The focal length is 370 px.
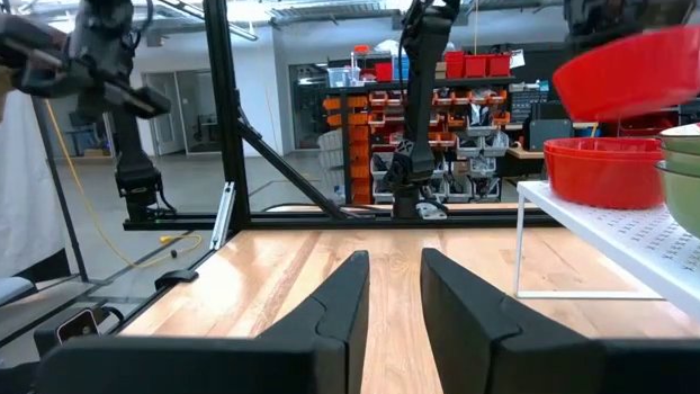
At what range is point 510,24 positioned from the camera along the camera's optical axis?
401.7 centimetres

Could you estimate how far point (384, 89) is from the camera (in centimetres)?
238.8

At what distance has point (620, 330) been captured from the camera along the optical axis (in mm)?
393

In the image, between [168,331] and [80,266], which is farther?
[80,266]

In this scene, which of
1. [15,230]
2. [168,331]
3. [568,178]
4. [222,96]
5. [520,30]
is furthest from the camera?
[520,30]

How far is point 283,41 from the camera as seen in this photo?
463.6 centimetres

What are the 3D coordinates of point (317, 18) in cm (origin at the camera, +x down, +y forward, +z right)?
(-222.3, 454.5, -39.9)

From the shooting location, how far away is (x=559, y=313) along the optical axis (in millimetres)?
431

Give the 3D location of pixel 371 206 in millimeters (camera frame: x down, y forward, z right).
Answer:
(23, 870, 53)

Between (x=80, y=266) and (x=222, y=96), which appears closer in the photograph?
(x=222, y=96)

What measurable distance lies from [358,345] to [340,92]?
2.774 meters

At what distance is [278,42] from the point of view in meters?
4.642

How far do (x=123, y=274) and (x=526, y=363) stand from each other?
2642 millimetres

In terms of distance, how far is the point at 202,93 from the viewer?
4.588 metres

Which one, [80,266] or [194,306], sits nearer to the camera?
[194,306]

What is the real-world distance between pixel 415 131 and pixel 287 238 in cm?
33.2

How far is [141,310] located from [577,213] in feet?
1.717

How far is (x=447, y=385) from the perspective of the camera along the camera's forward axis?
0.082 m

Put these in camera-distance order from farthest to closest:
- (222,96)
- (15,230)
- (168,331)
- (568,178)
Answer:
(15,230), (222,96), (168,331), (568,178)

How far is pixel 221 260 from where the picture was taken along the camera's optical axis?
63.7 cm

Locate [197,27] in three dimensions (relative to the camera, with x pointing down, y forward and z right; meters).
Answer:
(-2.104, 4.536, -1.893)

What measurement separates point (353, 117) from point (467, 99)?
2.680 ft

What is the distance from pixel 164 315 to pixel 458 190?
191.1 cm
